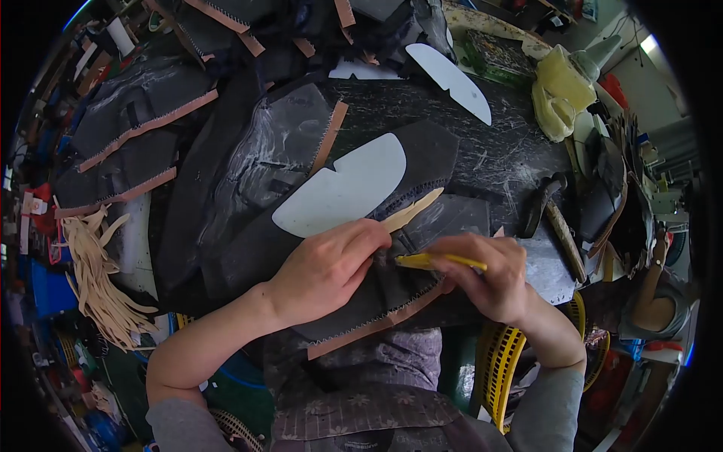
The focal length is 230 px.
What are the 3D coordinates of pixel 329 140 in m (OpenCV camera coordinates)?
(-0.033, -0.114, 0.271)

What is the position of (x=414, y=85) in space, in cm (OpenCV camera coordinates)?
(8.7, -21.6, 28.4)

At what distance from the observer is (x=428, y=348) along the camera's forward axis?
40.0cm

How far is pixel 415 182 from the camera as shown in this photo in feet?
0.836

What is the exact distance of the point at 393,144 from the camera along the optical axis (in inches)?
10.28

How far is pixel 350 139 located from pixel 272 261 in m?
0.173

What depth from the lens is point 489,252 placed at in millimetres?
146

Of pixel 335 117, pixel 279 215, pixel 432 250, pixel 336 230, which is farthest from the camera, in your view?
pixel 335 117

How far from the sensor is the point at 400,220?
0.856ft

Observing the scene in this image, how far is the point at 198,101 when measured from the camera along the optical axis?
0.823 ft

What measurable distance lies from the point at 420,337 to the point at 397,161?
1.028 feet

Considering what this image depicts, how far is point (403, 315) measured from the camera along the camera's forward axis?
0.801 ft

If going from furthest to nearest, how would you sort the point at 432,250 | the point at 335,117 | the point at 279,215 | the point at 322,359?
the point at 322,359 > the point at 335,117 > the point at 279,215 > the point at 432,250

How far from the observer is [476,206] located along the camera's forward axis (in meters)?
0.263

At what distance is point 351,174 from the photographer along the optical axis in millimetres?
254

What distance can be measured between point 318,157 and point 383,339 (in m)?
0.314

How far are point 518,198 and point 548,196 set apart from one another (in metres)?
0.057

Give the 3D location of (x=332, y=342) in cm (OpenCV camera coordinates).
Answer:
(-2.7, 12.7, 24.6)

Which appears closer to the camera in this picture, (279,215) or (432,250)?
(432,250)

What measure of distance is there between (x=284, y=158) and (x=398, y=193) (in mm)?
142

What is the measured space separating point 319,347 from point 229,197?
8.06 inches

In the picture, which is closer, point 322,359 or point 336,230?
point 336,230

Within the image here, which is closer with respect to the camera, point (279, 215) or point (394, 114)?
point (279, 215)
